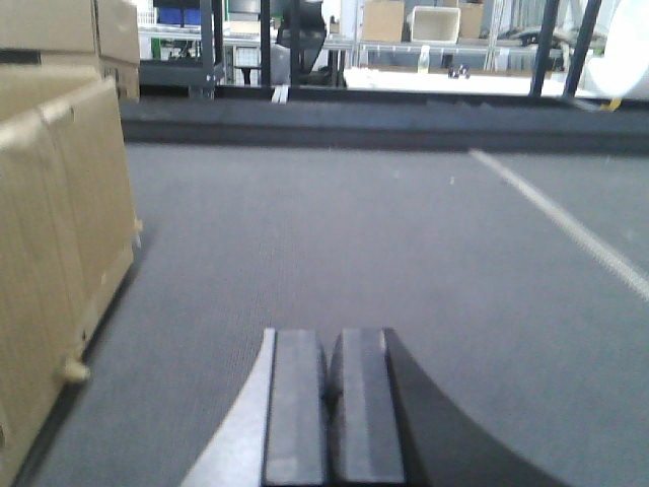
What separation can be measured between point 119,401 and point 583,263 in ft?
1.614

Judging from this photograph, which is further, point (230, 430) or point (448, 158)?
point (448, 158)

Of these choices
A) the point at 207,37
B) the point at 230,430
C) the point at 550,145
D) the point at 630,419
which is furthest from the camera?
the point at 207,37

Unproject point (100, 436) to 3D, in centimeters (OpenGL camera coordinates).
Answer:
(-14.3, -13.5, -32.5)

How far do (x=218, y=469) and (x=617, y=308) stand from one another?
50.9cm

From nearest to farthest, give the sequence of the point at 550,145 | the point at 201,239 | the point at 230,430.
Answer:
1. the point at 230,430
2. the point at 201,239
3. the point at 550,145

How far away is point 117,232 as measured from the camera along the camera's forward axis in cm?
45.7

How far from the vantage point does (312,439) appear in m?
0.080

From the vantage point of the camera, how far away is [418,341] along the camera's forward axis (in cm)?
42.8

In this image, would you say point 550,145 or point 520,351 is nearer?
point 520,351

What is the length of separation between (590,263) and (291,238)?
341 millimetres

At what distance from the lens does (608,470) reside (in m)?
0.316

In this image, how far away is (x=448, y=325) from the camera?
45.1cm

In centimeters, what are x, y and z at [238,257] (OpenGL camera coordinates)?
(-9.4, -3.4, -55.3)

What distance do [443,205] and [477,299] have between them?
24.7 centimetres

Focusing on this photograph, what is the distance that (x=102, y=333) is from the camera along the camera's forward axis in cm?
42.2

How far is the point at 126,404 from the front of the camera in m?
0.351

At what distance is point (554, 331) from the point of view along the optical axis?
1.471 ft

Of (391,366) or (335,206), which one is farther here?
(335,206)

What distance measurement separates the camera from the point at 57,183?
0.329 metres

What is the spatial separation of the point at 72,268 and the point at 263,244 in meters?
0.252

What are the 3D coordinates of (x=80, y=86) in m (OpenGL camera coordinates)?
(-0.218, 0.125, -0.452)

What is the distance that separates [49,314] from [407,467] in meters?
0.305
